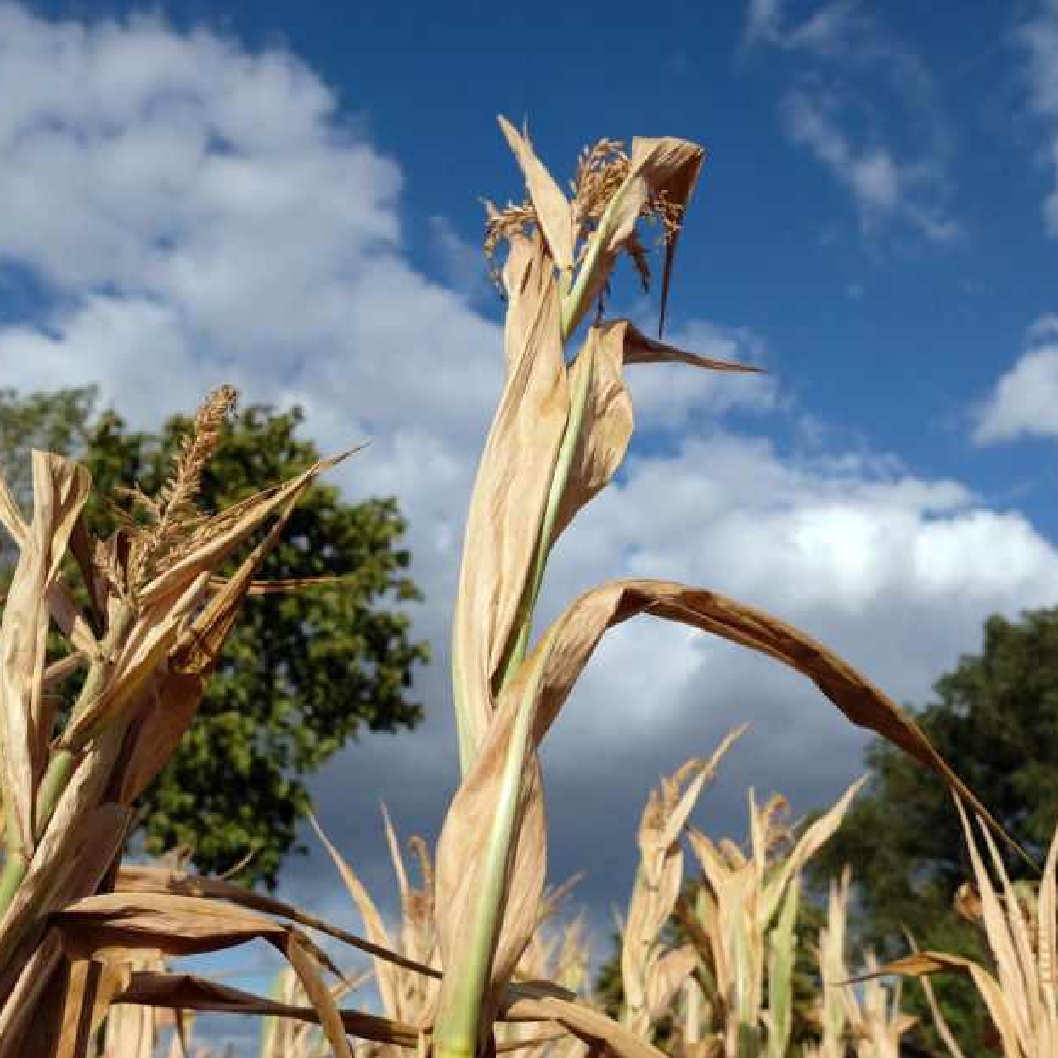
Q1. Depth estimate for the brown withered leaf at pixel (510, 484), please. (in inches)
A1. Roughly 35.5in.

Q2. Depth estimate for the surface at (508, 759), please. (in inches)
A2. Roughly 31.4in.

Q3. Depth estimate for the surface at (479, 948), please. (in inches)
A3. Roughly 30.4in.

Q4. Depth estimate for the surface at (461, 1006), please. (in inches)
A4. Roughly 30.4in.

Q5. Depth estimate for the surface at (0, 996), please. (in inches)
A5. Roughly 32.5in.

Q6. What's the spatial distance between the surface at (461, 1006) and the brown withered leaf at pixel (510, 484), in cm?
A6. 31.6cm or so.

